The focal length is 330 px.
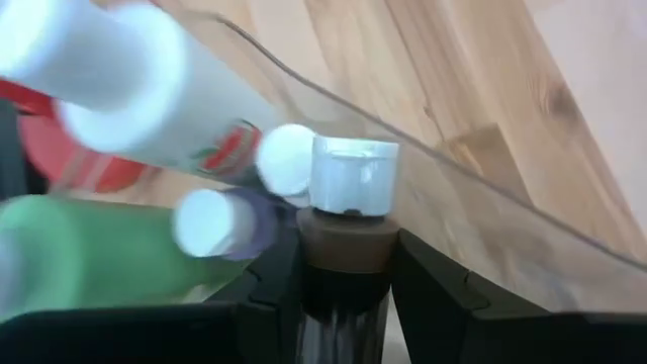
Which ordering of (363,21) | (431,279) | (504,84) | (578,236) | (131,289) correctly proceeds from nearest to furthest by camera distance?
(431,279)
(131,289)
(578,236)
(504,84)
(363,21)

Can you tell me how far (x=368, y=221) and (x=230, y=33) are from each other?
0.760 ft

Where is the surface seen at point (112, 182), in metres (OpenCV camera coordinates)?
(-0.166, -0.002, 0.254)

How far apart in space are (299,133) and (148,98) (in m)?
0.051

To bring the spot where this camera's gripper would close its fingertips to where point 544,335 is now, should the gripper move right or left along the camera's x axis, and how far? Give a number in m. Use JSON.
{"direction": "right", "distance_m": 0.018}

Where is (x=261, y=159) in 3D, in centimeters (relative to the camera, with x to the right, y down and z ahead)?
(-2.4, -1.0, 12.5)

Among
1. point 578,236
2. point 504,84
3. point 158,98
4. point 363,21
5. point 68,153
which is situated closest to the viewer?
point 158,98

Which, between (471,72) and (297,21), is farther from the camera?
(297,21)

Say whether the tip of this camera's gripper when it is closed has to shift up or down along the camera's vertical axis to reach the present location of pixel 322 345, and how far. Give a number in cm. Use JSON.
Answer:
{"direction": "down", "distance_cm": 2.8}

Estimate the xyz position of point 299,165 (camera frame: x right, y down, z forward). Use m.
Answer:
(-0.009, -0.007, 0.120)

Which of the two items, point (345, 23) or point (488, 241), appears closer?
point (488, 241)

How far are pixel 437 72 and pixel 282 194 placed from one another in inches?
5.90

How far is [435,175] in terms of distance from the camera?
8.13 inches

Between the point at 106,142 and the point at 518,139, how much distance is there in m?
0.208

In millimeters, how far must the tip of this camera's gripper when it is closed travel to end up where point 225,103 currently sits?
67

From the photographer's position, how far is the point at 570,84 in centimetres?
19.2

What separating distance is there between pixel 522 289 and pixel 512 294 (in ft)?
0.483

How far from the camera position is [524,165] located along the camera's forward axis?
0.194 m

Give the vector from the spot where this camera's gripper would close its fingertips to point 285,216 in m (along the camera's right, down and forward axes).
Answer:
(-0.030, -0.003, 0.058)

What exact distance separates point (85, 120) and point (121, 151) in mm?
13

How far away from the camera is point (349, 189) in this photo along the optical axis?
0.093 m

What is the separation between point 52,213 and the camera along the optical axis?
101 mm

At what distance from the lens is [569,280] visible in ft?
0.590

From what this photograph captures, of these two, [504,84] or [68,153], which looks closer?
[504,84]

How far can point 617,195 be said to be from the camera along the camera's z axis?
179mm

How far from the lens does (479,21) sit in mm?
212

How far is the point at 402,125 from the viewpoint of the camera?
216 mm
